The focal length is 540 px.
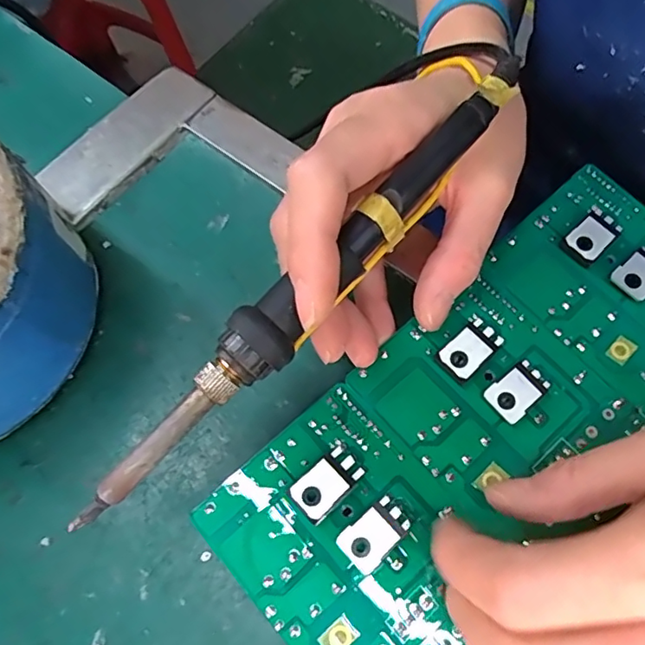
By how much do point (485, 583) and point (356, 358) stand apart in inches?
3.67

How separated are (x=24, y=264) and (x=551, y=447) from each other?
7.38 inches

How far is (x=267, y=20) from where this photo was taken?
1.350 metres

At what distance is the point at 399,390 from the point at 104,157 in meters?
0.173

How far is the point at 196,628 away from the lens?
7.58 inches

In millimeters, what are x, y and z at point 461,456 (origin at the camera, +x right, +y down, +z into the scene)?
(50, 48, 188)

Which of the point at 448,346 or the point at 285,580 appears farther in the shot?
the point at 448,346

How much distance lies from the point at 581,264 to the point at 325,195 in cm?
11.6

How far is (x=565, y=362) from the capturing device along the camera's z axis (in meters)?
0.199

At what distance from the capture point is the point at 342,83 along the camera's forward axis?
1.295 m

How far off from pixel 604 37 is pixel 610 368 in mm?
128

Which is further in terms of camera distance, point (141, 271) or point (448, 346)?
point (141, 271)

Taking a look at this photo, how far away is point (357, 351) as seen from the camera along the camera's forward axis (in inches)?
7.71

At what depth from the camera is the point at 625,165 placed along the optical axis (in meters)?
0.240

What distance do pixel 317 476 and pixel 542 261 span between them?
124 mm

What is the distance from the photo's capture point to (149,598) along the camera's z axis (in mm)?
197

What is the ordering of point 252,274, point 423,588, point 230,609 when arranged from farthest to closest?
point 252,274 > point 230,609 > point 423,588

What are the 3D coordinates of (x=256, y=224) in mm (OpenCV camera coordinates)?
(-29, -44, 254)

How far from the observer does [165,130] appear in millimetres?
266

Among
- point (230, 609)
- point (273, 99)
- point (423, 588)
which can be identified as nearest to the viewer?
point (423, 588)

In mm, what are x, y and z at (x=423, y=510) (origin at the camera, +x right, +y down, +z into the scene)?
(35, 66, 182)

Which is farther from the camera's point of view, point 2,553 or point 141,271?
point 141,271

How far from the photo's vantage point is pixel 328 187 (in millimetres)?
160
